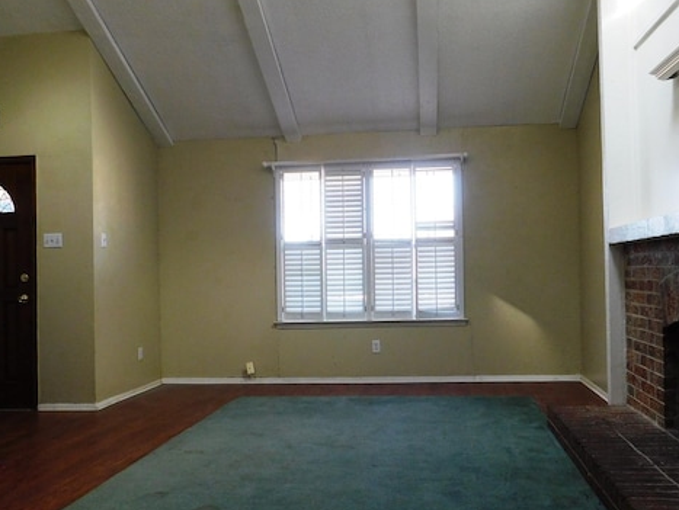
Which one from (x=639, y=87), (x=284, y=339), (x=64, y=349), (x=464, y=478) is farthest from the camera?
(x=284, y=339)

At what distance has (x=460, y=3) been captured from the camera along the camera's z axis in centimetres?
399

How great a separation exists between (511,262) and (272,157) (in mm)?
2640

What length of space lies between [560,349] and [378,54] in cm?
322

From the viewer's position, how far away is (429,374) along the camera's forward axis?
509 centimetres

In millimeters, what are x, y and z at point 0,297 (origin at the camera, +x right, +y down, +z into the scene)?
(-2873, 363, 4681)

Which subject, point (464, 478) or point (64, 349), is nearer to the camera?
point (464, 478)

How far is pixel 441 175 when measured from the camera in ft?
17.0

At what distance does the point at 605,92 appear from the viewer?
3.44 meters

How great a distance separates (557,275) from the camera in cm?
496

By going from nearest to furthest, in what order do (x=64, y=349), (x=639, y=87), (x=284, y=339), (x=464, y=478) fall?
(x=464, y=478), (x=639, y=87), (x=64, y=349), (x=284, y=339)

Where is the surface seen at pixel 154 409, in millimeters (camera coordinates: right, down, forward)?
(-1519, 1279, 4440)

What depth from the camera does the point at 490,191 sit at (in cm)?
510

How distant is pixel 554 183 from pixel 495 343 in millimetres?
1679

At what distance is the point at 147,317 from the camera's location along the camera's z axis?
17.5 ft

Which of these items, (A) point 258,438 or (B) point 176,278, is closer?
(A) point 258,438

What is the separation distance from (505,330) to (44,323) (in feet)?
13.5

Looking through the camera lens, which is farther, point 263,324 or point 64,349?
point 263,324

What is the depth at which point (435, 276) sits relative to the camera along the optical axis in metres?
5.15

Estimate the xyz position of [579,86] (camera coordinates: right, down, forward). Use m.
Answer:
(2.15, -1.51, 4.55)

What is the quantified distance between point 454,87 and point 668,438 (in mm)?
3331

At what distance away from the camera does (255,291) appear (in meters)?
5.44

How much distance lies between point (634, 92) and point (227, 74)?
3319 millimetres
